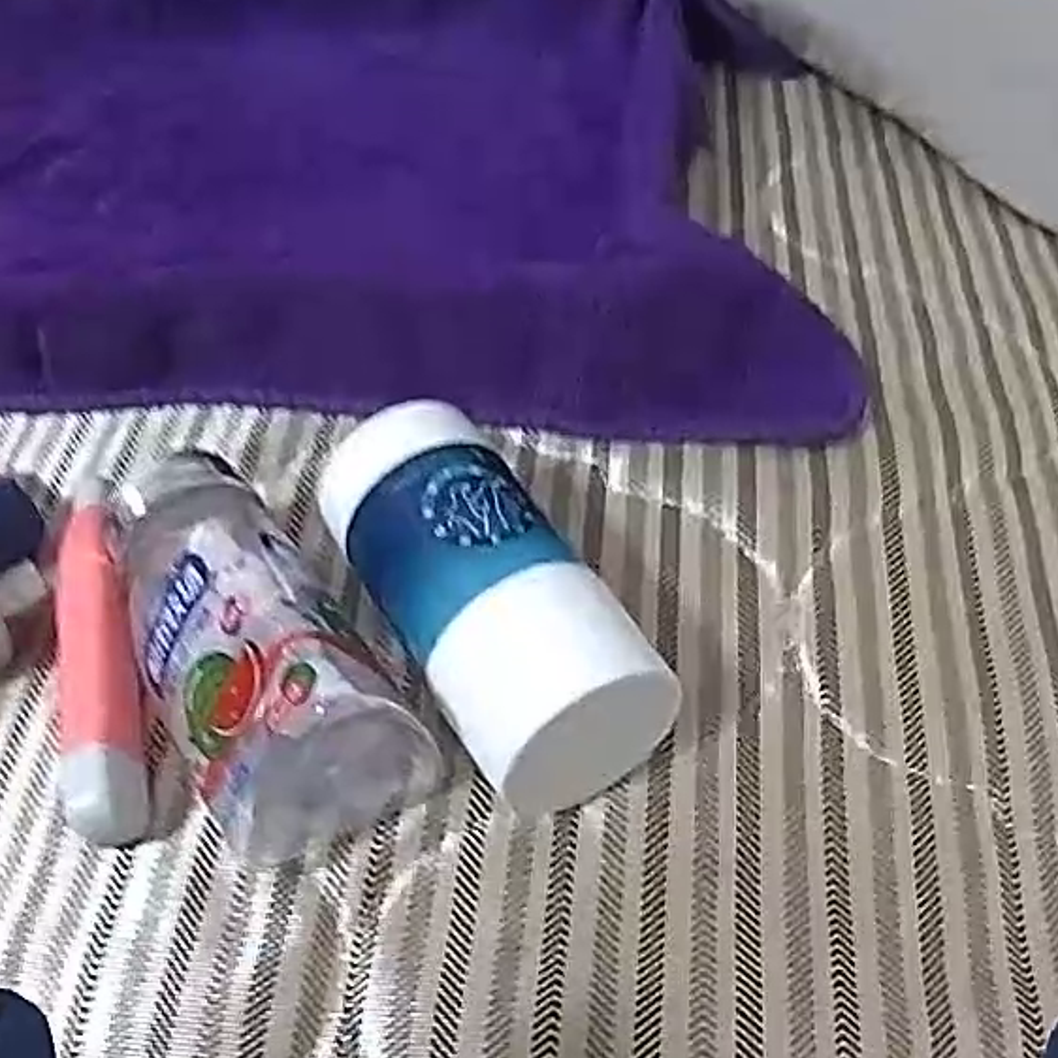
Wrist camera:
Tapping the purple towel at (334, 174) on its left edge sends it which way, away from the centre or toward the centre of the image? toward the centre
If this photo were printed on thin paper and viewed from the back against a light, which side would the purple towel at (334, 174) be on, right or left? right
